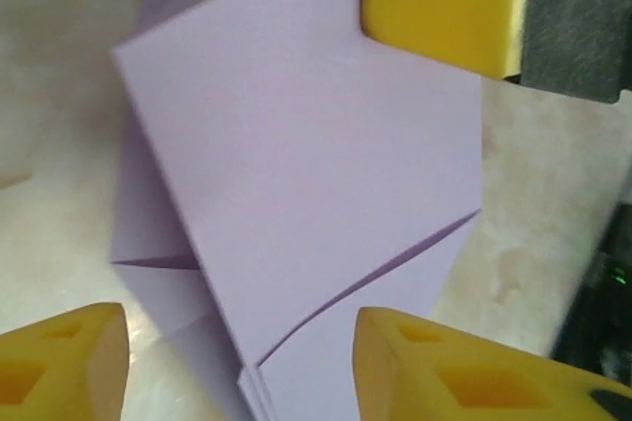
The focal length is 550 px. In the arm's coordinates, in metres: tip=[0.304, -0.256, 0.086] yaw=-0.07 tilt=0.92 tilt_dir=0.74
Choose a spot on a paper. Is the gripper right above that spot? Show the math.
Paper: at (302, 171)
Spot straight below the gripper: (61, 290)
Offset right in the image ~ 0.043 m
Offset up in the image ~ 0.032 m
Image right, in the arm's axes = (cos(yaw), sin(yaw)) = (cos(-0.07), sin(-0.07)) = (0.998, -0.070)
Image up, in the arm's axes = (-sin(yaw), cos(yaw)) = (0.070, 0.998)
Move = offset right * image right + offset up * image up = 0.043 * (0.998, -0.070) + 0.032 * (0.070, 0.998) = (0.045, 0.029) m
Target = tip + move = (0.304, -0.256) + (0.045, 0.029) = (0.349, -0.227) m
Length of the move = sqrt(0.045**2 + 0.029**2) = 0.054 m
Lined up (within 0.02 m)? 0.054 >= 0.02, so no
